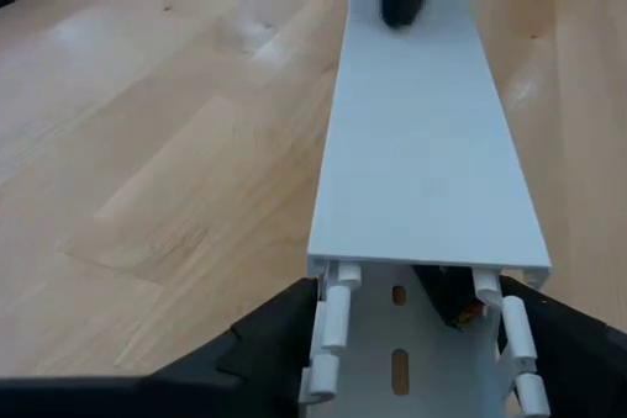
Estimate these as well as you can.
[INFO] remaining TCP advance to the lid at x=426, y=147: 0.7 in
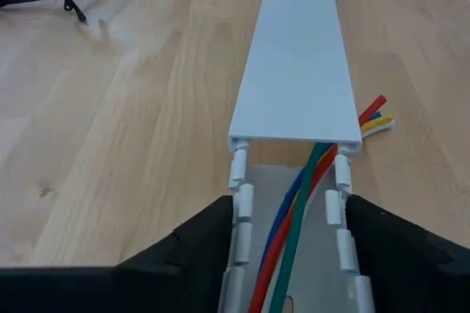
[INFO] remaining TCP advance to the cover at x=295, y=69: 1.7 in
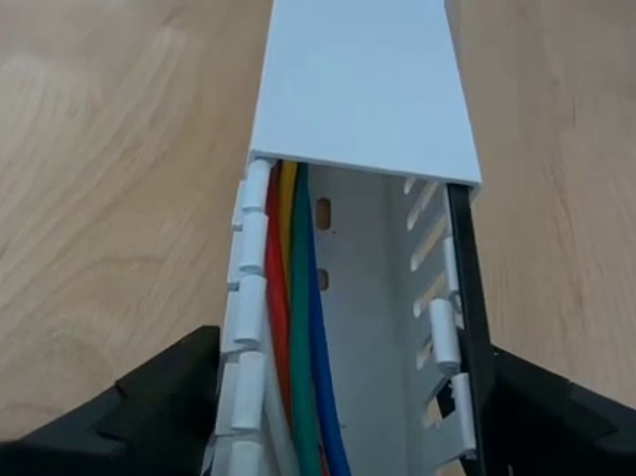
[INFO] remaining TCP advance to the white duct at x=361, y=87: 1.0 in
